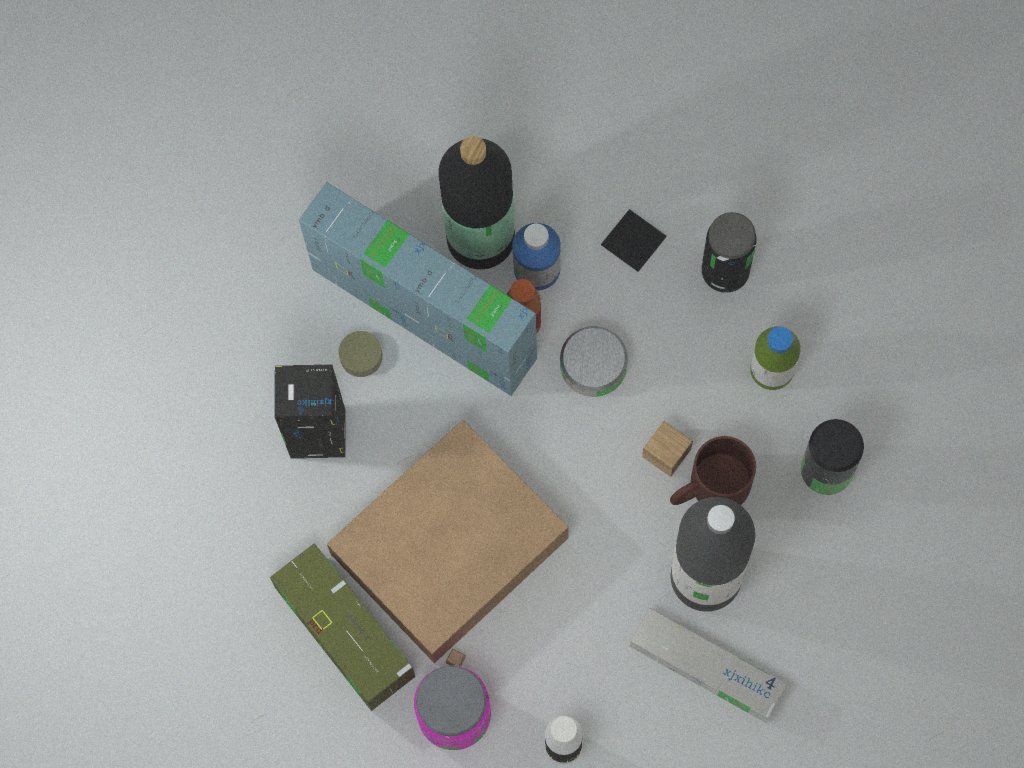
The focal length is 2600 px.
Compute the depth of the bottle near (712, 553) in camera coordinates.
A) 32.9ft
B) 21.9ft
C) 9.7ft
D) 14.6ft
C)
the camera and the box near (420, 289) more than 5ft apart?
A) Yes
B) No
A)
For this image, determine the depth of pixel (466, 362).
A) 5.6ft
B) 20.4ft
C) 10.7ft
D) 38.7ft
C)
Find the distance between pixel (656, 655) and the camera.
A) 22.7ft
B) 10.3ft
B)
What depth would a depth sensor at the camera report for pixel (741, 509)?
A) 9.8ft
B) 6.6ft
A)
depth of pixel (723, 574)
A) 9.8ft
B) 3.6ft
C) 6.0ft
A)
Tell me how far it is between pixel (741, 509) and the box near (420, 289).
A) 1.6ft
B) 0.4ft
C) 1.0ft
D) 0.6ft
A)
